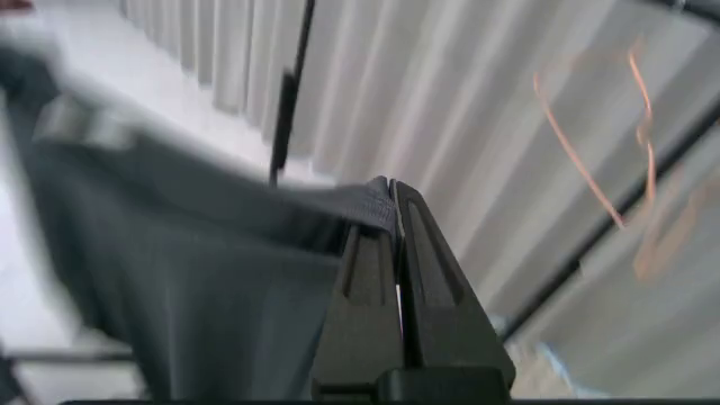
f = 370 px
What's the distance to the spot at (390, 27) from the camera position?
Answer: 1.28 m
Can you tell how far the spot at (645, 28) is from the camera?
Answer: 0.84 m
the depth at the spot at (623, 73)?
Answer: 0.89 m
